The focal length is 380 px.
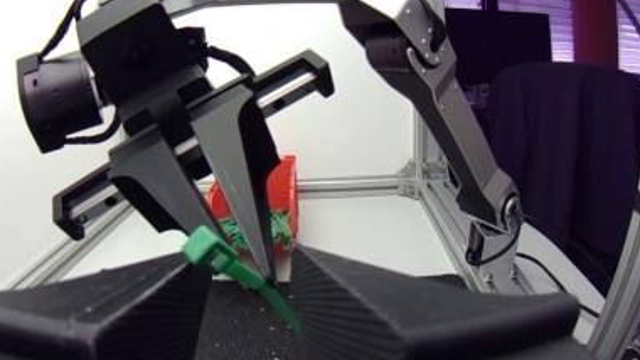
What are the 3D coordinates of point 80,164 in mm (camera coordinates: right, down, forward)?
(-505, -27, 695)

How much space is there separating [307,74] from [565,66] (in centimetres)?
98.1

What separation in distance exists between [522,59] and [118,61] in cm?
209.3

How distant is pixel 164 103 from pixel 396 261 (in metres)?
0.533

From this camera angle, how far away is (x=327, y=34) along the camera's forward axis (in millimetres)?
820

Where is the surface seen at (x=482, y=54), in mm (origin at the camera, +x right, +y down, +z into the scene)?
(859, -615, 1769)

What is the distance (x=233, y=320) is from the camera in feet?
1.552

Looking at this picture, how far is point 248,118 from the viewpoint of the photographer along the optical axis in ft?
0.536

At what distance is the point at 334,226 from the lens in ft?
2.504

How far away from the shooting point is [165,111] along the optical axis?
164 millimetres

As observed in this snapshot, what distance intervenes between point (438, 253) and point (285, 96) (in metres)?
0.531

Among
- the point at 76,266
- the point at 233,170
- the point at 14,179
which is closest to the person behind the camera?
the point at 233,170

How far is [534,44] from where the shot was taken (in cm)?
173.9

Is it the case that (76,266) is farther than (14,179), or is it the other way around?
(76,266)

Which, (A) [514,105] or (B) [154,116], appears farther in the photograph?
(A) [514,105]

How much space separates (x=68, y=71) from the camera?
20.9 cm

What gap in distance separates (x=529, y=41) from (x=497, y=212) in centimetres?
174.9

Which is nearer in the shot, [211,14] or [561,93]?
[211,14]

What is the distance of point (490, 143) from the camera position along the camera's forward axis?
103.3 centimetres

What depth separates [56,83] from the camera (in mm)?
207

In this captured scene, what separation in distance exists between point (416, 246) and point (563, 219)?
0.602m

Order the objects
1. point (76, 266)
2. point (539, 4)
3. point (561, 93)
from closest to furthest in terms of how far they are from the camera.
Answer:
1. point (76, 266)
2. point (561, 93)
3. point (539, 4)

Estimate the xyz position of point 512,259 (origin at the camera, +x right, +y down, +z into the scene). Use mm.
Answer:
(280, 116, 491)
